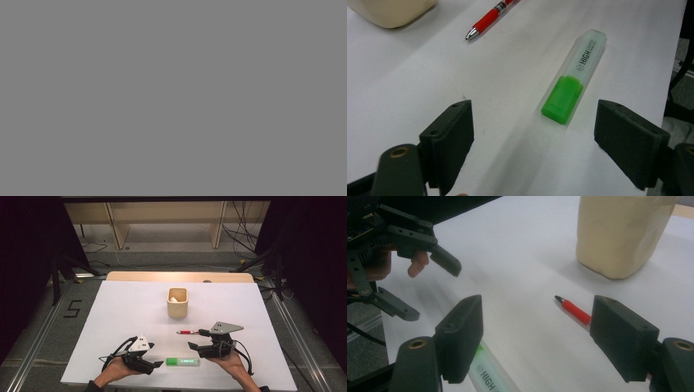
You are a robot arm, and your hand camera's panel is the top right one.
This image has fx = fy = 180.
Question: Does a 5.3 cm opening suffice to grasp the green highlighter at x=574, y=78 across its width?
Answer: Yes

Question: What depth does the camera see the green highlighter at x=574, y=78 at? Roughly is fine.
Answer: About 0.16 m

